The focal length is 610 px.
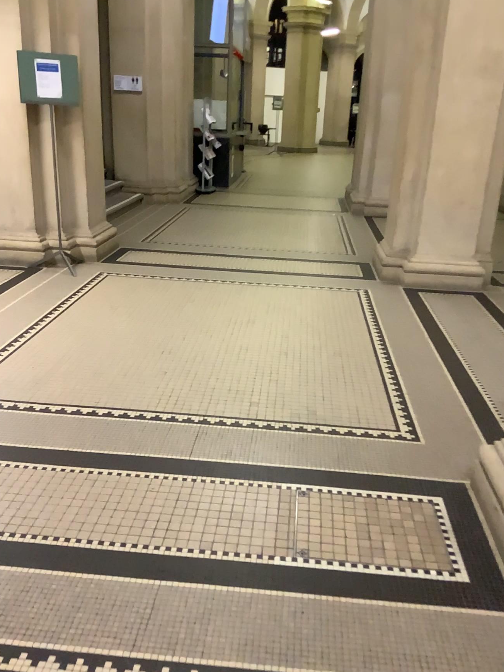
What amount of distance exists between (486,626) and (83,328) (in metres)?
3.05

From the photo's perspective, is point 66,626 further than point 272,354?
No

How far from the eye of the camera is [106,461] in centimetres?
266

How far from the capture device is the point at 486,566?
213 centimetres

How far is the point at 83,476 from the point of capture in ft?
8.37

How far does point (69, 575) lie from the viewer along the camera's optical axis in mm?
2011

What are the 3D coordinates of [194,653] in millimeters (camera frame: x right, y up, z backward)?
(-167, -917, -1801)

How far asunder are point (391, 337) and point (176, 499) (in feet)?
7.38

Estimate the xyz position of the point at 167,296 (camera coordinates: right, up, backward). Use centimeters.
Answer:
(-66, 31, -483)

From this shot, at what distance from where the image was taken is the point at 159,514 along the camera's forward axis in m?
2.34

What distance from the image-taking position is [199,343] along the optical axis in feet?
13.1

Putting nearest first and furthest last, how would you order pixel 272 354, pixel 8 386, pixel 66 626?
1. pixel 66 626
2. pixel 8 386
3. pixel 272 354

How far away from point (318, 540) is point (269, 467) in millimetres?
502

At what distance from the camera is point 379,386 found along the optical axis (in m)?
3.48

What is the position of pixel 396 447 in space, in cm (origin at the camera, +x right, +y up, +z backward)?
(68, -52, -289)

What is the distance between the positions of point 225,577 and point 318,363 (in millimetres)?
1878

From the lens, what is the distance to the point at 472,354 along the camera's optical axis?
4.03 metres

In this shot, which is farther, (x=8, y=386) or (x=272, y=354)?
(x=272, y=354)

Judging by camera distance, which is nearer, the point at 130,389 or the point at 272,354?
the point at 130,389

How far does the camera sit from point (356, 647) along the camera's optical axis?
6.01 feet

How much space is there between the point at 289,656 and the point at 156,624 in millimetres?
403

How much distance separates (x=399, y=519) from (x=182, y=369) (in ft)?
5.42

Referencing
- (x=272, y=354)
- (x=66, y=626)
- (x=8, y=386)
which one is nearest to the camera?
(x=66, y=626)
